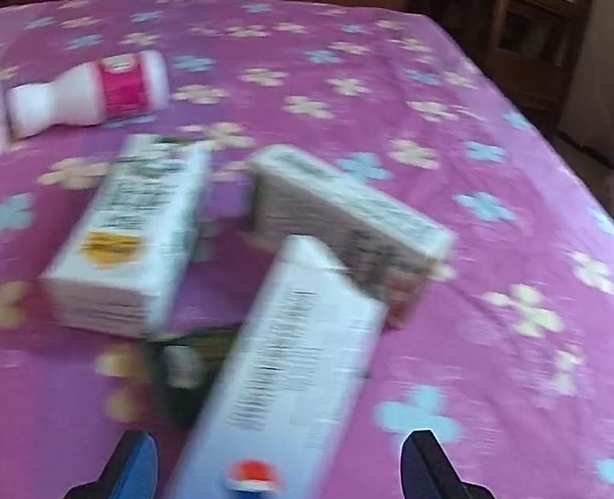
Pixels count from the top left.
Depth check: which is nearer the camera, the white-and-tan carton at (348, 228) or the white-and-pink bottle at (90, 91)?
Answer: white-and-tan carton
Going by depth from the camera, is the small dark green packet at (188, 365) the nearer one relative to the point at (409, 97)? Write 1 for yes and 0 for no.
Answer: 1
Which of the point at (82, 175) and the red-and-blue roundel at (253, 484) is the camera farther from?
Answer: point at (82, 175)
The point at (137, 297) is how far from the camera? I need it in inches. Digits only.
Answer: 7.5
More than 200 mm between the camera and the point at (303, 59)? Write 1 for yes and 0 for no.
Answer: 1
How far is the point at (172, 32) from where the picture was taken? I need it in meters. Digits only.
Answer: 0.496
